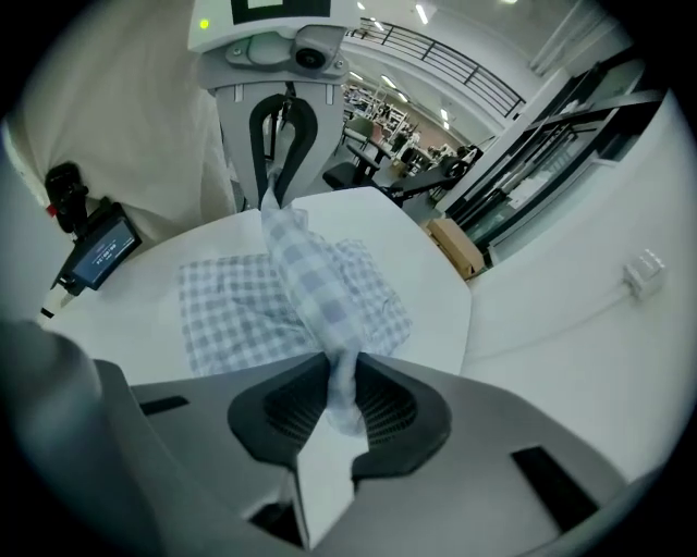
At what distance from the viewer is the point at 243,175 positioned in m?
0.104

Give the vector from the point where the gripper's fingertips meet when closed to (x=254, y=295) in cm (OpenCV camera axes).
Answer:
(-11.9, -2.4, 10.6)

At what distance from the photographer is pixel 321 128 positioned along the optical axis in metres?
0.103

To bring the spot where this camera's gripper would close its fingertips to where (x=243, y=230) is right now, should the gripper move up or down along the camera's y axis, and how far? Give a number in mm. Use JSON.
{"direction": "up", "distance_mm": 134}

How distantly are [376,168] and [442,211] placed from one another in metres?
3.258

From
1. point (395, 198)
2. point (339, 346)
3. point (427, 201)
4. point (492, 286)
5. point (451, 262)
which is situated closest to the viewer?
point (339, 346)

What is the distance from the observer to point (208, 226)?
239mm

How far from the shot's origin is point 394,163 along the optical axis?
3467mm

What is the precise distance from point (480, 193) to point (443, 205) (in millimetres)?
1198

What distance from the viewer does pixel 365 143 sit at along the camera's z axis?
2391mm

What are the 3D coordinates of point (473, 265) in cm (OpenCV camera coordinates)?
(52.7, -3.4, 57.4)

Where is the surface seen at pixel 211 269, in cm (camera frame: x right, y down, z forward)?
(-19.4, -0.7, 20.3)

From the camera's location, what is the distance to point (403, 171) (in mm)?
3343

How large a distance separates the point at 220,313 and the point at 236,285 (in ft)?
0.151

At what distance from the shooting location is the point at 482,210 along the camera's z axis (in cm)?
162.1

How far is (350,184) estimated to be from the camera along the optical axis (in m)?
1.039

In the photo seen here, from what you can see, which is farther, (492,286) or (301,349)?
(492,286)

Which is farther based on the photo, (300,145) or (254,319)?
(254,319)

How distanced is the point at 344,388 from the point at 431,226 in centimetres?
76.0

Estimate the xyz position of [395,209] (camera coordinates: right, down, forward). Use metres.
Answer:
(0.204, -0.259, 0.613)

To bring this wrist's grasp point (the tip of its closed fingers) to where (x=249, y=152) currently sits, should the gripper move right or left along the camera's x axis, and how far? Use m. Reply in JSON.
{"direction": "left", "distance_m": 0.064}

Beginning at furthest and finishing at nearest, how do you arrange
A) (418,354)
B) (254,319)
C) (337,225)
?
(337,225)
(418,354)
(254,319)

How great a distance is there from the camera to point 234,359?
0.161 meters

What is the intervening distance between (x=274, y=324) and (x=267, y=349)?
0.111 ft

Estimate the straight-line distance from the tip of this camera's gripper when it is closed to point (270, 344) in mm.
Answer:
125

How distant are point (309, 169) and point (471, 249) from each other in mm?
803

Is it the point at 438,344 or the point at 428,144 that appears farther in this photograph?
the point at 428,144
